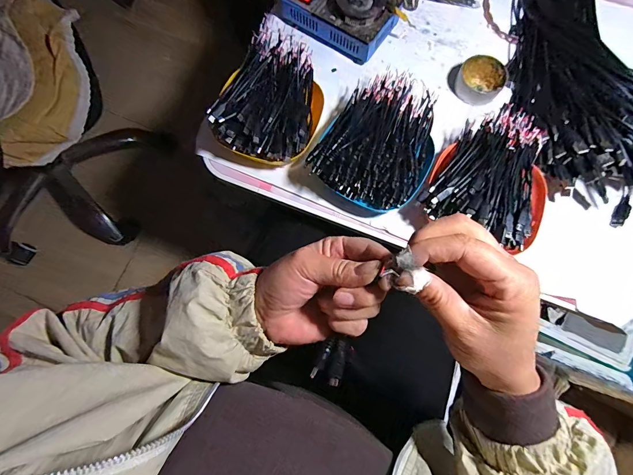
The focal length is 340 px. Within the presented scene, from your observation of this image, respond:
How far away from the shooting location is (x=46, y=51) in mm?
598

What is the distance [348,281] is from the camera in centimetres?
22.9

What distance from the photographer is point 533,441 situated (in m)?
0.235

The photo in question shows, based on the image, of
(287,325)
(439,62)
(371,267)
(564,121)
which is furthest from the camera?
(439,62)

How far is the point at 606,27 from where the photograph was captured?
0.512 m

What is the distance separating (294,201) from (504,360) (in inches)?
11.87

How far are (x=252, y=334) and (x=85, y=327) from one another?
168 mm

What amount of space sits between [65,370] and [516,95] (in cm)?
59.4

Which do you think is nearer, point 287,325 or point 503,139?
point 287,325

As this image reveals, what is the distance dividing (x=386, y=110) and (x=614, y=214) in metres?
0.321

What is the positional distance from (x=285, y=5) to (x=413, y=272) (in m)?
0.467

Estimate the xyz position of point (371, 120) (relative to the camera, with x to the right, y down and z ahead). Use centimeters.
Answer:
(6.8, -14.4, 41.6)

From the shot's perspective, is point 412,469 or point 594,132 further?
point 594,132

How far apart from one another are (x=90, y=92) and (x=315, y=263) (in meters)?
0.615

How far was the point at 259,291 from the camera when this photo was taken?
259mm

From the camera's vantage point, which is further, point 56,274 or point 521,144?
point 56,274

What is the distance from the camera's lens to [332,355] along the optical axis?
26.3cm

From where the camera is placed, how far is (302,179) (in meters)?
0.448

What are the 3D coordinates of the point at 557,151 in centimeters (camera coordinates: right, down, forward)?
(29.9, -10.7, 41.8)

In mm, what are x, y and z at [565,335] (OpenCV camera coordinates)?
(505, 198, 683)

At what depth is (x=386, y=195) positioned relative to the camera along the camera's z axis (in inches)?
15.98

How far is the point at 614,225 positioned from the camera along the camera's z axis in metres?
0.430

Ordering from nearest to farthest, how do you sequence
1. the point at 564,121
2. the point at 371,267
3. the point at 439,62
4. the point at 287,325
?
the point at 371,267, the point at 287,325, the point at 564,121, the point at 439,62
